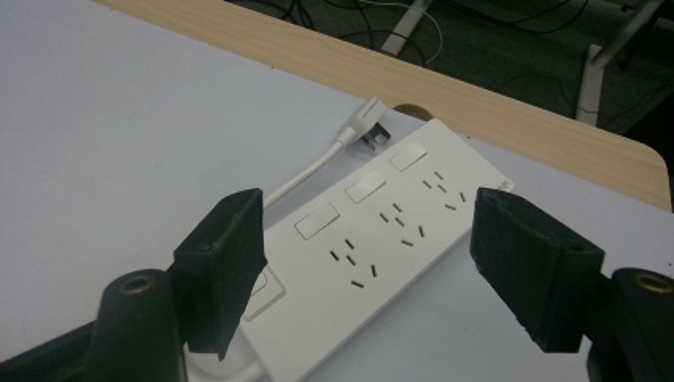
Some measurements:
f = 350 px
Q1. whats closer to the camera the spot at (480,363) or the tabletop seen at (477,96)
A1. the spot at (480,363)

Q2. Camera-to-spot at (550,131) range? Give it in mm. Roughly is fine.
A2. 353 mm

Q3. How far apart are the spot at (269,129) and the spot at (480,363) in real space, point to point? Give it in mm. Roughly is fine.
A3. 238 mm

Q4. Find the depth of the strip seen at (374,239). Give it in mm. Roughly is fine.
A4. 229 mm

